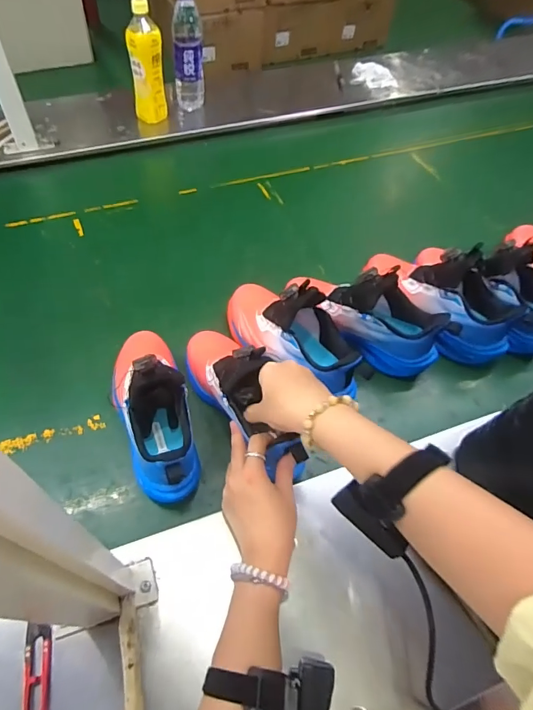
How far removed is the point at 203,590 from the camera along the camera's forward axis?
1.471ft

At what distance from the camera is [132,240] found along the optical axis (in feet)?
2.470

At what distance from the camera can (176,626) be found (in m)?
0.418

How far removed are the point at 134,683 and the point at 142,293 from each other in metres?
0.513

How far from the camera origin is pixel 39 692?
0.361 m

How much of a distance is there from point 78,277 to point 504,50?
1649mm

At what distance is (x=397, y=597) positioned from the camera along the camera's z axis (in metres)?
0.445

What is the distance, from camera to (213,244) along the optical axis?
0.767 meters

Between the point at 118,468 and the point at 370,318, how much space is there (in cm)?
38.0

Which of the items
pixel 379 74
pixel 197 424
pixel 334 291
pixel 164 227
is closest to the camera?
pixel 197 424

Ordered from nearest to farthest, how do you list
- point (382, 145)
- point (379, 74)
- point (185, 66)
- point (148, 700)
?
point (148, 700)
point (185, 66)
point (382, 145)
point (379, 74)

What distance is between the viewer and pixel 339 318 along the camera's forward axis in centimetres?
60.9

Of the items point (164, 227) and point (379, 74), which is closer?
point (164, 227)

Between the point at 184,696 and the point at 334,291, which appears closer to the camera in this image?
the point at 184,696

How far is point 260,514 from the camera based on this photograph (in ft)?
1.342

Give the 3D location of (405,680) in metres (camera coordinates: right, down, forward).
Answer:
(0.130, 0.311, 0.414)

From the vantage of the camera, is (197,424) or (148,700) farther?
(197,424)

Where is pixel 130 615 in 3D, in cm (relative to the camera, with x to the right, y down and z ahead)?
(-13.4, 25.7, 39.9)

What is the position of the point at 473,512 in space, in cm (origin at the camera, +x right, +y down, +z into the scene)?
(14.7, 11.4, 31.9)

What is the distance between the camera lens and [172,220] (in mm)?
800

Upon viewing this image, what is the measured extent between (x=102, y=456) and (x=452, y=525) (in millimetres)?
397

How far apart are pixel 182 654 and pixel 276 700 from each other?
0.108 metres

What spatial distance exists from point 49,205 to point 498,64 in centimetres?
156.1
